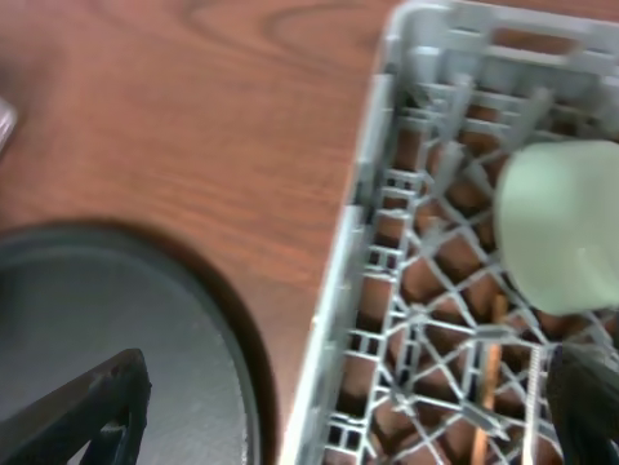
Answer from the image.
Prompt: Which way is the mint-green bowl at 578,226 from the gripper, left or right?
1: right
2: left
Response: 1

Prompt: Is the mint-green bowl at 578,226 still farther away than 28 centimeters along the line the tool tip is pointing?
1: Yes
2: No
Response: 2

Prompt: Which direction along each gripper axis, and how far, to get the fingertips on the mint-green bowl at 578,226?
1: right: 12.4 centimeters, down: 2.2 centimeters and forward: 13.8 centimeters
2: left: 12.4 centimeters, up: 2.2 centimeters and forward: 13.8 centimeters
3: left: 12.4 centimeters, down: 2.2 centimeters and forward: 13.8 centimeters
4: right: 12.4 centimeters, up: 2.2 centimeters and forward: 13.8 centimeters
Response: 1

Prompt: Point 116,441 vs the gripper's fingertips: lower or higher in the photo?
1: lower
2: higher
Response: 1

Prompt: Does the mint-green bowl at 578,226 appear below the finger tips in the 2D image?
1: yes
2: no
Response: 2

